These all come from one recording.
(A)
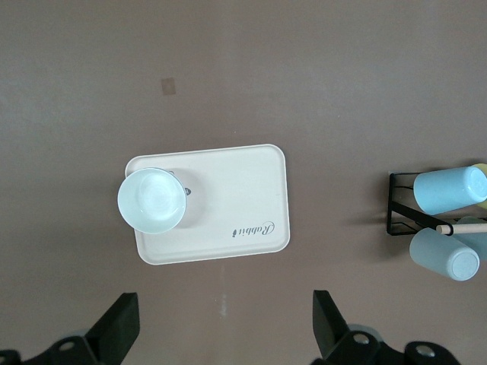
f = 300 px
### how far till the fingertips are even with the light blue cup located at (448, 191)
0.299 m.

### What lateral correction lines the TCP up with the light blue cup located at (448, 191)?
0.328 m to the right.

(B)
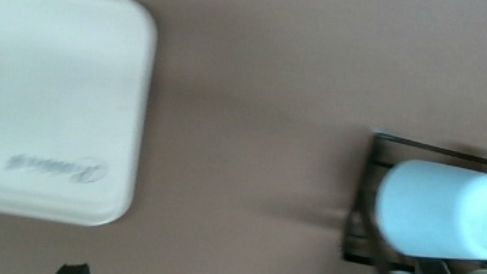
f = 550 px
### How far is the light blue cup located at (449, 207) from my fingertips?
0.238 m.

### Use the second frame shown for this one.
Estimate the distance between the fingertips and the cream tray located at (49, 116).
0.405 m.

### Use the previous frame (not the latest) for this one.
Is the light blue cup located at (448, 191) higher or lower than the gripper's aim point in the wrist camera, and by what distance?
0.028 m up.

